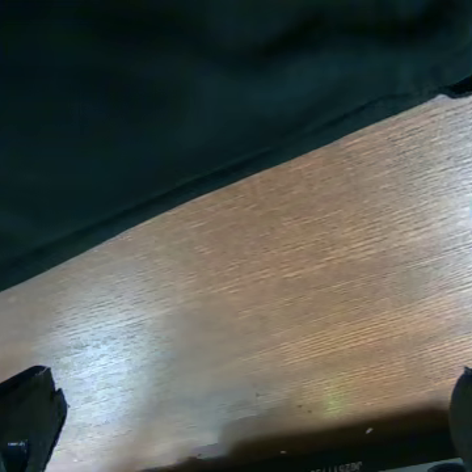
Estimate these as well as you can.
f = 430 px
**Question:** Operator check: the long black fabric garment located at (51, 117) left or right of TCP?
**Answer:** left

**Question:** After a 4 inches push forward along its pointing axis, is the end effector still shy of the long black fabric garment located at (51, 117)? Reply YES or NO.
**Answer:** YES

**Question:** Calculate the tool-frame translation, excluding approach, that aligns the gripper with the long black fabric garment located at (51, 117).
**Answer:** left: 4.3 inches and up: 1.4 inches

